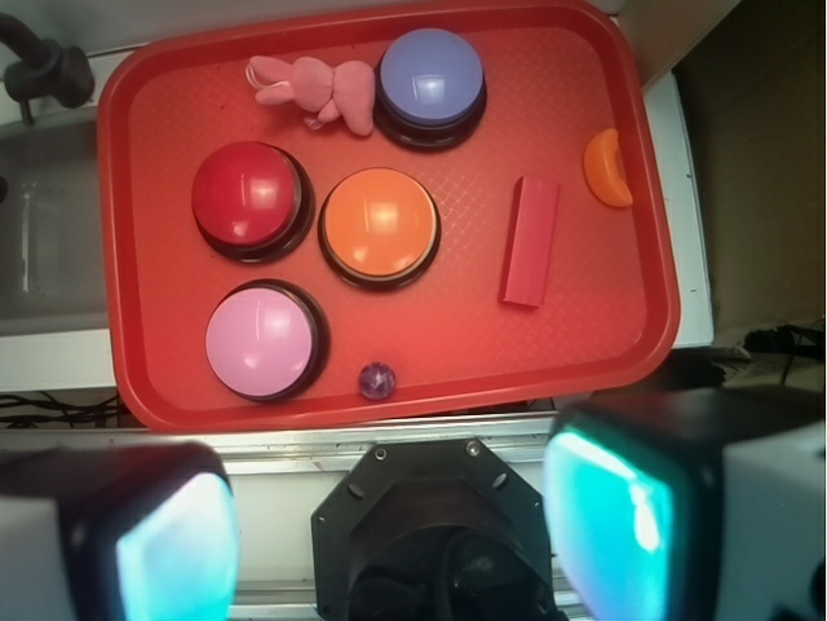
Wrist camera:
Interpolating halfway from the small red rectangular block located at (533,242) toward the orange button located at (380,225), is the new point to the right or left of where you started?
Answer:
left
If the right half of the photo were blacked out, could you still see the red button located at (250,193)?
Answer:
yes
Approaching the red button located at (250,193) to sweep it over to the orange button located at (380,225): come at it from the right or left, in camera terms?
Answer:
left
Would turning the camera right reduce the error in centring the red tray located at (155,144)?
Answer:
no
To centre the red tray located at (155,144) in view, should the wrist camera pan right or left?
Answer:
left
